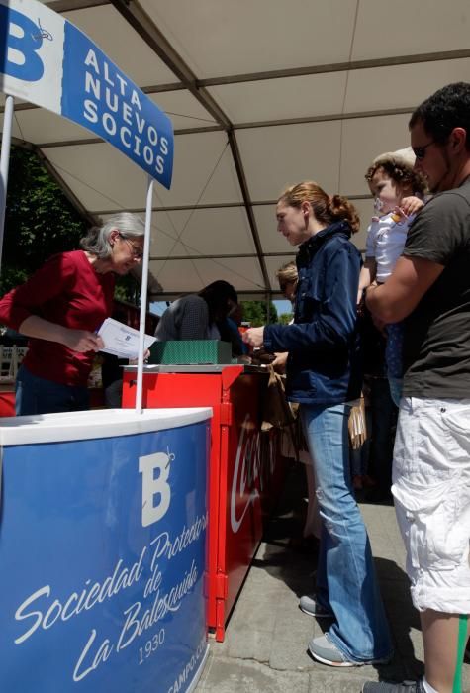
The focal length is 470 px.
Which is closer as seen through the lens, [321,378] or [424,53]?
[321,378]

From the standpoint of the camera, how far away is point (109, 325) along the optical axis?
1.78 meters

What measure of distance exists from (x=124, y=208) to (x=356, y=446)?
6793mm

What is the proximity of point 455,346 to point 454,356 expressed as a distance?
3 cm

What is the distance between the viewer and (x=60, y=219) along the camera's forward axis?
37.2ft

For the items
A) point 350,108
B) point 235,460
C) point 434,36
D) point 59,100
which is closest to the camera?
point 59,100

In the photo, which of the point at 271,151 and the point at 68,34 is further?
the point at 271,151

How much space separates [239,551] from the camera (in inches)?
93.5

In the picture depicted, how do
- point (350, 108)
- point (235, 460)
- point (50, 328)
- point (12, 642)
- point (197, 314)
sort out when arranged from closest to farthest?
point (12, 642)
point (50, 328)
point (235, 460)
point (197, 314)
point (350, 108)

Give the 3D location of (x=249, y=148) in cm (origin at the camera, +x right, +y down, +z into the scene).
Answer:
(22, -288, 687)

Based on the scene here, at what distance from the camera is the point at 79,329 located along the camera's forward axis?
2.12 metres

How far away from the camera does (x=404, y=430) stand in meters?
1.49

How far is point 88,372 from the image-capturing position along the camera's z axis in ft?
7.38

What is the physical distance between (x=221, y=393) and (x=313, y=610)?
1.17 m

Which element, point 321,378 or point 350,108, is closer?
point 321,378

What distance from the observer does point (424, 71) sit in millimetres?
5098

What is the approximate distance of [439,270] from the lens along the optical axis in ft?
4.60

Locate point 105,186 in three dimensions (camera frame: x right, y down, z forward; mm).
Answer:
(-2136, -2634, 7750)

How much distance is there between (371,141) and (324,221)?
16.4ft

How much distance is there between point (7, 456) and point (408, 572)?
1224 millimetres

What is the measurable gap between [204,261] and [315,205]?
7.71 meters

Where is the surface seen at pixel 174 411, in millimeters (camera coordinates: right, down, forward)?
(-221, 237, 1723)

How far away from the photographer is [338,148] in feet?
21.8
